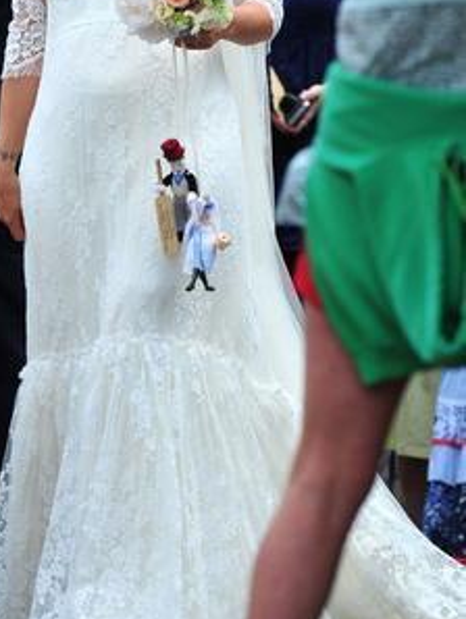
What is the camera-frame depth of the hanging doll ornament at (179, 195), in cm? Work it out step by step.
Opposite edges: (161, 143), (185, 229)
Actual size across the view ≈ 21.8 cm
Size in pixels = √((185 − 161)² + (229 − 143)²) = 89 px
Focal length ≈ 6360 px
Distance from the camera = focal length × actual size / size in pixels = 6360 × 21.8 / 89 = 1557.8 cm
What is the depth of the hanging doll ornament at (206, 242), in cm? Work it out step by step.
Opposite edges: (208, 196), (206, 292)
Actual size across the view ≈ 23.3 cm
Size in pixels = √((208 − 206)² + (292 − 196)²) = 96 px
Distance from the camera = focal length × actual size / size in pixels = 6360 × 23.3 / 96 = 1543.6 cm
